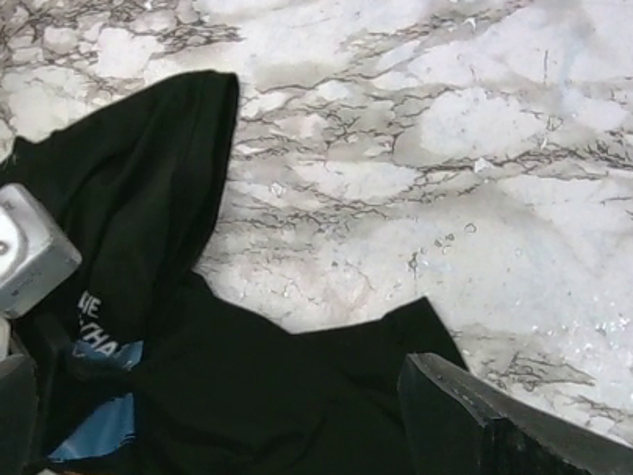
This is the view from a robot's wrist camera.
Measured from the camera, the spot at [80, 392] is 12.0 inches away.
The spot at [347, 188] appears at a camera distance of 15.2 inches.
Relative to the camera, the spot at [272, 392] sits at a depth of 12.8 inches.
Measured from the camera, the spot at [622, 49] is 14.2 inches away.
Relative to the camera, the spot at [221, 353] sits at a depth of 13.0 inches.
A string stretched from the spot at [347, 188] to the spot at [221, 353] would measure 5.1 inches.
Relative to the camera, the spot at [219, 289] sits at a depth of 15.5 inches.
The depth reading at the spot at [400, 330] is 13.7 inches.
